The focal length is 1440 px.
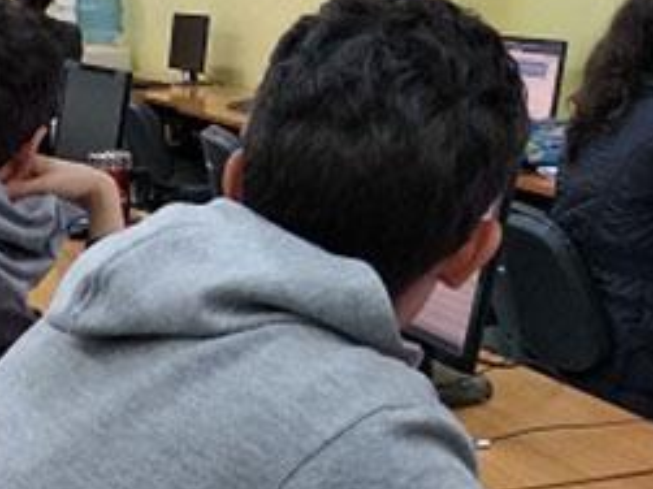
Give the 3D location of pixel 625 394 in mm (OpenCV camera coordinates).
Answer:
(557, 277, 2687)

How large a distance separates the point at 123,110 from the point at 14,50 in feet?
5.62

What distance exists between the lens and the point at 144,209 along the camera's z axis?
14.6 feet

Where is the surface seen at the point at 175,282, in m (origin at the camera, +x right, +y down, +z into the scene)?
(-0.09, 0.02, 0.83)

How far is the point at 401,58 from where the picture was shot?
91 cm

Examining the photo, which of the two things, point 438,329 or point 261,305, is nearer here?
point 261,305

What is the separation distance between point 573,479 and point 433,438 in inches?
37.2

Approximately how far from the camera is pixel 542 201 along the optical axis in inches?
151

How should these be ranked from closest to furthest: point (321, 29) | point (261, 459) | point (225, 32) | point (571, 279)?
1. point (261, 459)
2. point (321, 29)
3. point (571, 279)
4. point (225, 32)

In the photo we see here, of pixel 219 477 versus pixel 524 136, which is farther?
pixel 524 136

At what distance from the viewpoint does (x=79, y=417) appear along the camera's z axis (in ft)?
2.78

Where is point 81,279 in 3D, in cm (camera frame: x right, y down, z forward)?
(-15, 2, 89)

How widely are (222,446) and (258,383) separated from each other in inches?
1.5

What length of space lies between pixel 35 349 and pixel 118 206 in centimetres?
171

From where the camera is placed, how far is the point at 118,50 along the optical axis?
7277mm

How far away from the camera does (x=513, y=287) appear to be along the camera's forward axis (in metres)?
2.74

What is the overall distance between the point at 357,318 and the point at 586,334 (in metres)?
1.87

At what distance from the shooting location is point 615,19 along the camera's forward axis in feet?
8.81

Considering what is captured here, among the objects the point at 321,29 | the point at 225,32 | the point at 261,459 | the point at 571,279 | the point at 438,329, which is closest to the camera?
the point at 261,459

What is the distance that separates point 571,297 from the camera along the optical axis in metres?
2.62

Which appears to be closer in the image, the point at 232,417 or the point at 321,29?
the point at 232,417

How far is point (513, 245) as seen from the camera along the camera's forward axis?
266 cm

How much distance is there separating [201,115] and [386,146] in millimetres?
4886
